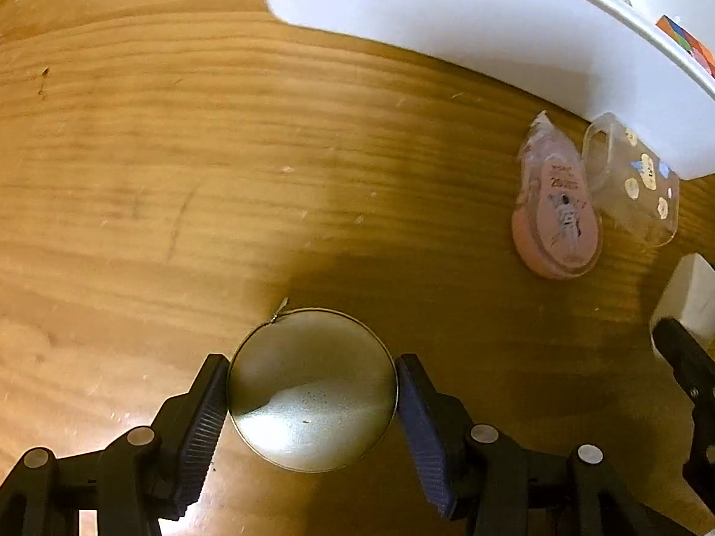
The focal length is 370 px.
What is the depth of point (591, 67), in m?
0.11
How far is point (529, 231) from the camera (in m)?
0.13
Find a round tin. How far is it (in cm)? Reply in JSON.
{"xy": [312, 397], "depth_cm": 10.1}
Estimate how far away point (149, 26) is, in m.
0.17
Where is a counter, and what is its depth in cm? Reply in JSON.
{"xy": [126, 177], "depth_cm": 15.7}
